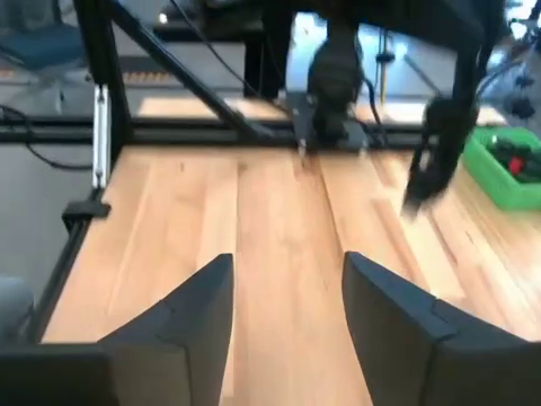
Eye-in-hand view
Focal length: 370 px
1. What depth would a depth sensor at the camera report for the surface at (40, 106) in meters?
2.31 m
2. What depth would a depth sensor at the camera report for the surface at (148, 115) in meters?
0.68 m
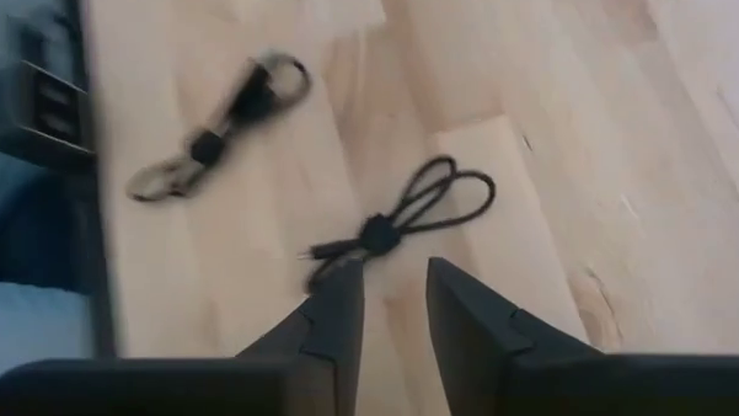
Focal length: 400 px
3. What depth would a depth sensor at the camera report for the surface at (640, 75) in meters?
0.22 m
4. What depth would a depth sensor at the camera report for the surface at (394, 406) in meters?
0.20 m
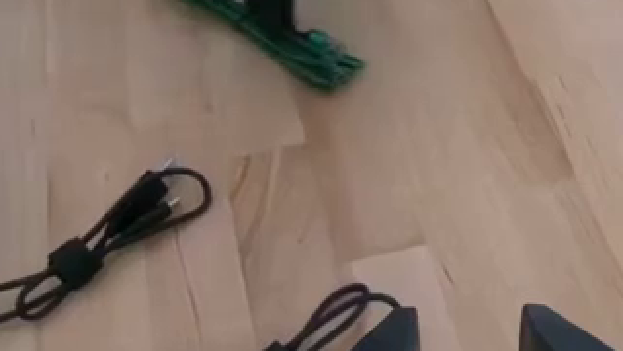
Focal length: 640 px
5. What depth would a depth sensor at the camera report for the surface at (120, 258) in meters?
0.33 m
6. What depth would a depth sensor at the camera report for the surface at (24, 36) in meters?
0.43 m
